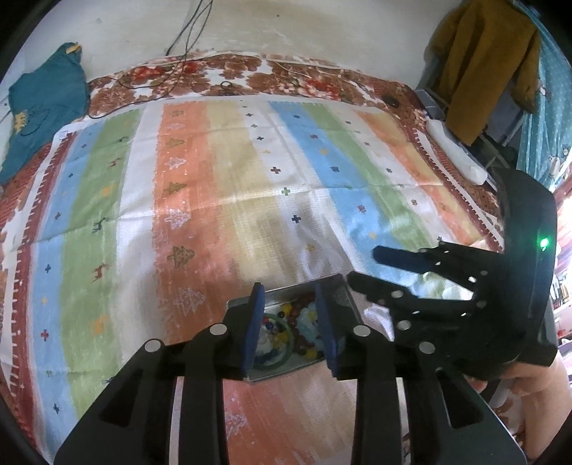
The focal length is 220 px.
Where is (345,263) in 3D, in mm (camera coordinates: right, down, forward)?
(88, 44, 339)

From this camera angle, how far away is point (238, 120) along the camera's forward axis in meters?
0.49

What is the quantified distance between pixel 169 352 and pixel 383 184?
0.53 metres

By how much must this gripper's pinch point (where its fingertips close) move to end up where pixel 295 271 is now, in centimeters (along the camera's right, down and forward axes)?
(0.9, 1.6, 18.7)

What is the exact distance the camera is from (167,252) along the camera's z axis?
28.0 centimetres

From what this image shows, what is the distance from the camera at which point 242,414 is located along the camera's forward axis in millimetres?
189

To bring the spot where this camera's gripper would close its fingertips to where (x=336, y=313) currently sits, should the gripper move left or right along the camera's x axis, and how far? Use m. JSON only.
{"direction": "right", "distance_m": 0.022}

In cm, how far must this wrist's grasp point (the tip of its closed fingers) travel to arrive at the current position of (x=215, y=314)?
16.9

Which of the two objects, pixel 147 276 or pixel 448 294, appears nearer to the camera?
pixel 147 276

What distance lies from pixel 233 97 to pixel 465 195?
87.7 centimetres

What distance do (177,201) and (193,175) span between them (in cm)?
6.6

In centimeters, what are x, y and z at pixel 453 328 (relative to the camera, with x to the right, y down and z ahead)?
(9.1, 5.1, 8.9)

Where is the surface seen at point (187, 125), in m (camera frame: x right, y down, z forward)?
(-0.244, -0.264, 0.436)

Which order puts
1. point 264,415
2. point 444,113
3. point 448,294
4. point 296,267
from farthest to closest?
point 444,113, point 448,294, point 296,267, point 264,415

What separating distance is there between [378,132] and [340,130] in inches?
6.82

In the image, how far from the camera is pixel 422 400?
0.05m

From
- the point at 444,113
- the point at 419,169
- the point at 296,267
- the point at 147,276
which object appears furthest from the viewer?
the point at 444,113

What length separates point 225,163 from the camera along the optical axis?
0.40m

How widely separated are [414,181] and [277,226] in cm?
45.3

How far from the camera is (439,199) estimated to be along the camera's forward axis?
54.2 cm

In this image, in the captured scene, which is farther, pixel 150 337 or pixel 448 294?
pixel 448 294

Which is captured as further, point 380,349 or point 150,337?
point 150,337

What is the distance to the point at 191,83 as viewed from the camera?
0.55 metres

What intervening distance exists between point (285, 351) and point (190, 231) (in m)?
0.22

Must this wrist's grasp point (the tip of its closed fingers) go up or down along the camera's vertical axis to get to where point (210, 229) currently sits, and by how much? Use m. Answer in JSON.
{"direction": "up", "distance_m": 0.044}

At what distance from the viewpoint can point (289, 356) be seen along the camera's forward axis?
0.806 ft

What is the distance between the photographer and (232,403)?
0.20 m
